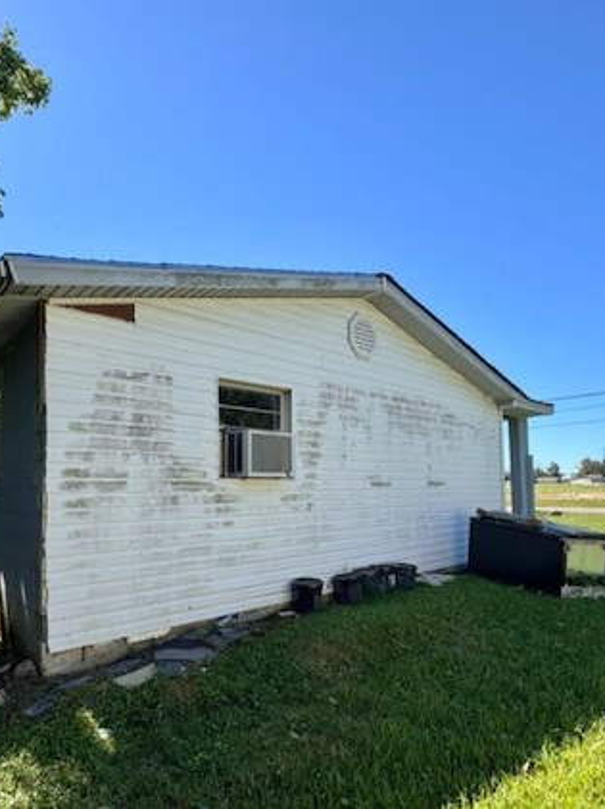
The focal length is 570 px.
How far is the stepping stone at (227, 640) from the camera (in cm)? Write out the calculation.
Opposite edges: (206, 645), (245, 625)
Physical span ≈ 40.3 cm
Span in pixels = √((245 - 206)² + (645 - 625)²) = 44 px
Depth = focal length × physical span / span in pixels = 570 × 40.3 / 44 = 522.1 cm
